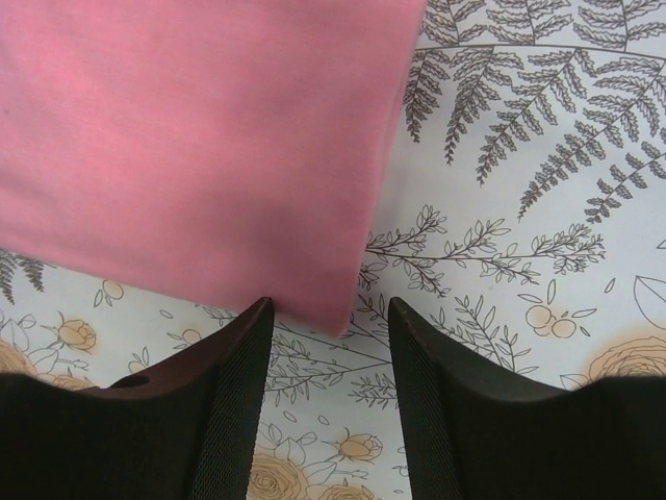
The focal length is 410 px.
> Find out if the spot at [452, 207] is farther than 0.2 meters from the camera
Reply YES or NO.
NO
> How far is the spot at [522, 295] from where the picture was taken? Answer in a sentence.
I'd estimate 0.147 meters.
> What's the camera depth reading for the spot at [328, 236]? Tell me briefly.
Somewhere near 0.140 meters.
